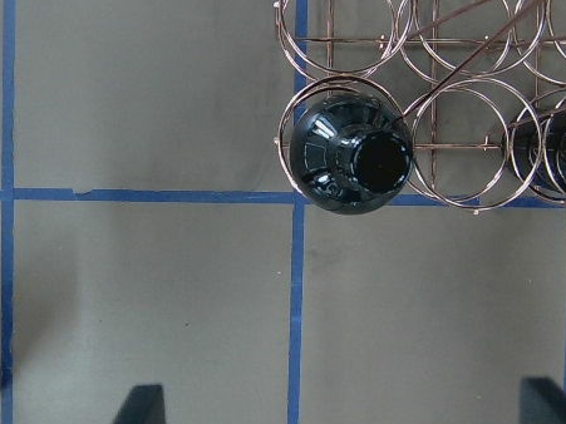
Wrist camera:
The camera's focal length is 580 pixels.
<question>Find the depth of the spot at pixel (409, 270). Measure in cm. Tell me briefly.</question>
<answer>The camera is 49.4 cm from the spot at pixel (409, 270).</answer>
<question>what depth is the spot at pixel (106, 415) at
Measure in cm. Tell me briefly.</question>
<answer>About 51.1 cm.</answer>
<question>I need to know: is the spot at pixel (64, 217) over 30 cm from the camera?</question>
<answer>Yes</answer>
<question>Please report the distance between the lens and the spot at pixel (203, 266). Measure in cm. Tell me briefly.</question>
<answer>Approximately 49.6 cm.</answer>
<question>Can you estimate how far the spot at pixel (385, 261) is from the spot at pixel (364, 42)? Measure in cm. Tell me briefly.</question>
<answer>~18.6 cm</answer>
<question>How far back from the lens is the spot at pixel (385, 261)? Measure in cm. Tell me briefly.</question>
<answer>49.4 cm from the camera.</answer>
